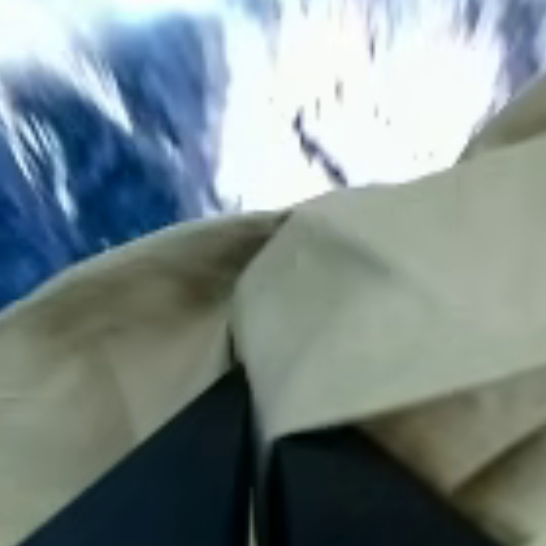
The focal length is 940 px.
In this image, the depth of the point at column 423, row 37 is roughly 14 in.
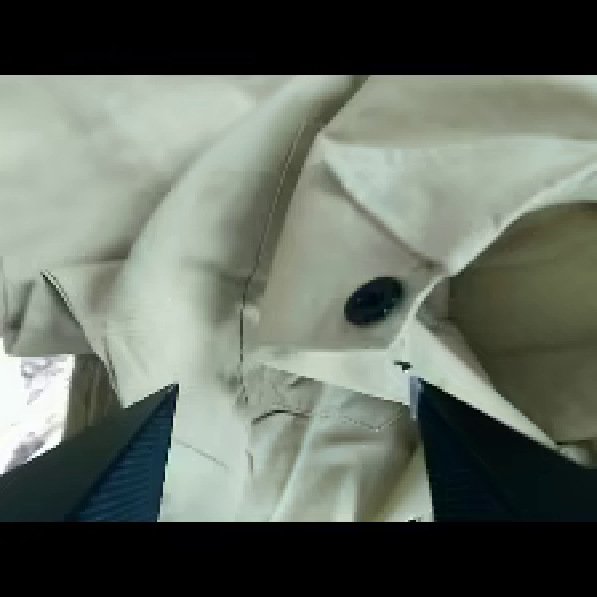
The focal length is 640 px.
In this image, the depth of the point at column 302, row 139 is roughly 11 in.
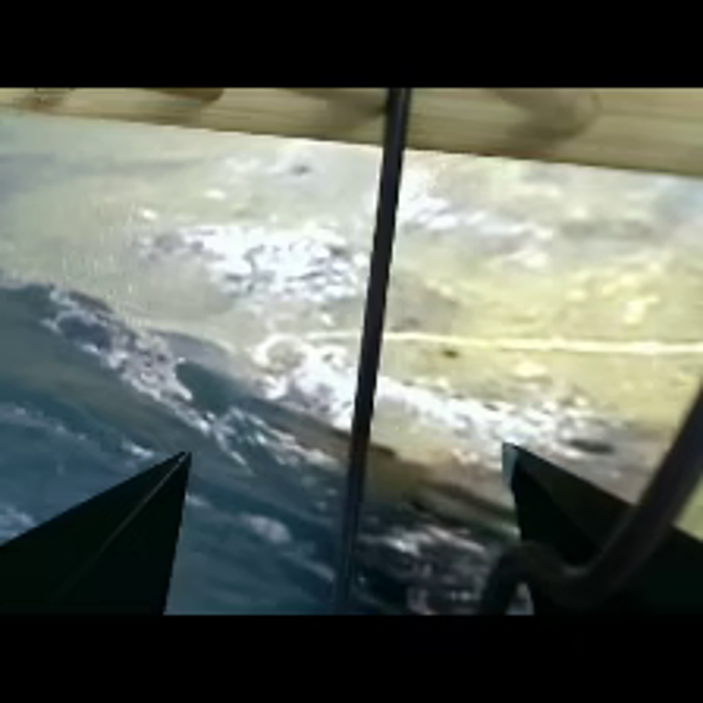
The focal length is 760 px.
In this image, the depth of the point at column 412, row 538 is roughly 6 in.
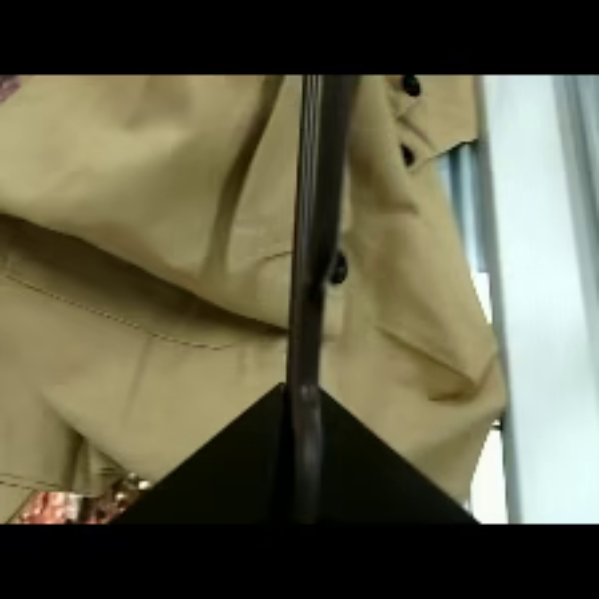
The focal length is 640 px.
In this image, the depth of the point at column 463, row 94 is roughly 18 in.
